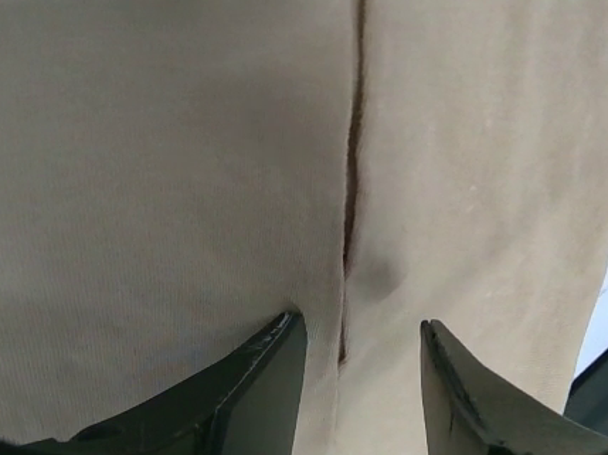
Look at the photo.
the tan cloth at (143, 81) along-axis offset from the gripper tips = 7 millimeters
required lateral move for the tan cloth at (143, 81) = left
